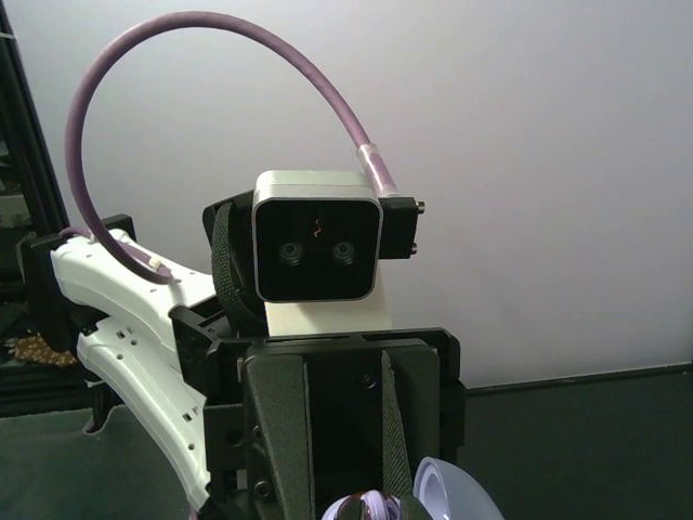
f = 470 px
Question: Depth reading at the case lid near column 458, row 496?
Answer: The depth of the case lid near column 458, row 496 is 0.113 m.

Question: So how far away from us is the spot at column 559, row 355 in this picture?
Answer: In camera coordinates, the spot at column 559, row 355 has a depth of 0.771 m.

Question: Pick the farther one: the spot at column 38, row 408 or the spot at column 526, row 484.
Answer: As for the spot at column 38, row 408 and the spot at column 526, row 484, the farther away is the spot at column 38, row 408.

Question: Tell me how far into the scene the spot at column 406, row 87 sits, measured from the camera.
Answer: The range from the camera to the spot at column 406, row 87 is 0.581 m.

Question: how far away is the spot at column 665, row 72 from the camera in this shot
Answer: Measured from the camera, the spot at column 665, row 72 is 0.597 m away.

Question: The spot at column 160, row 154 — depth?
Answer: The camera sees the spot at column 160, row 154 at a depth of 0.596 m.

Question: Find the distance between the spot at column 551, row 120 and the camera.
Answer: The image puts the spot at column 551, row 120 at a depth of 0.612 m.

Question: What's the spatial distance between the case lid near column 458, row 496 and the spot at column 665, row 72?
Answer: The distance from the case lid near column 458, row 496 to the spot at column 665, row 72 is 0.698 m.

